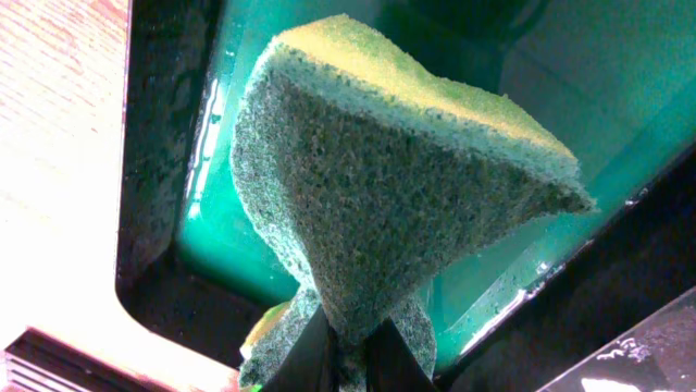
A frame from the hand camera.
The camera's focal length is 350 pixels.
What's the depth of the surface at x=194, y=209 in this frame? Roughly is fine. In camera coordinates, the surface at x=194, y=209 has a depth of 7 inches.
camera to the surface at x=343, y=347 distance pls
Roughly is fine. Judging by eye, the surface at x=343, y=347 is 3 inches from the camera.
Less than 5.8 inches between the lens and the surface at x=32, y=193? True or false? False
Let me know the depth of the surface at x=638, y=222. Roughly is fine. The camera is separated from the surface at x=638, y=222 by 5 inches.
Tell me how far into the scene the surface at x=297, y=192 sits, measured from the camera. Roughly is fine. In this image, the depth of the surface at x=297, y=192 is roughly 3 inches.
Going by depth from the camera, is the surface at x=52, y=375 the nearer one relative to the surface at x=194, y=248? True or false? False
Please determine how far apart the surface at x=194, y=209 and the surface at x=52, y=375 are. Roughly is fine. The surface at x=194, y=209 and the surface at x=52, y=375 sit about 10 inches from each other.
